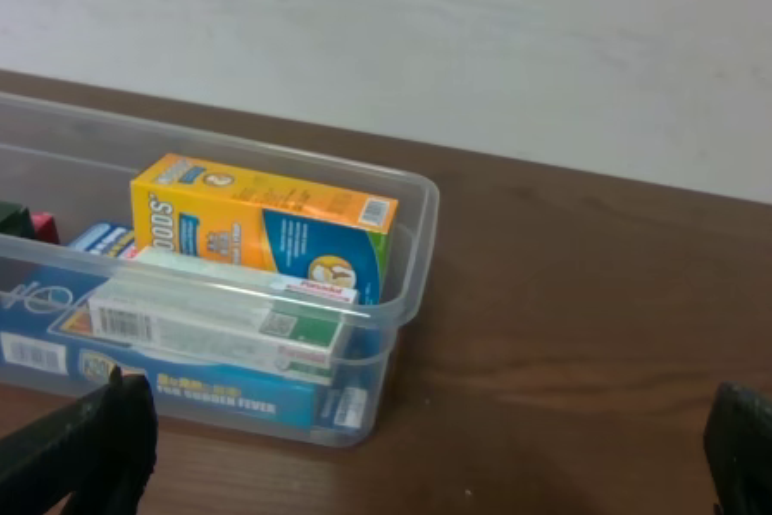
gripper opening for the yellow box near column 217, row 212 (cm):
5
depth to the container near column 49, row 155 (cm):
34
longest extent of the yellow box near column 217, row 212 (cm):
14
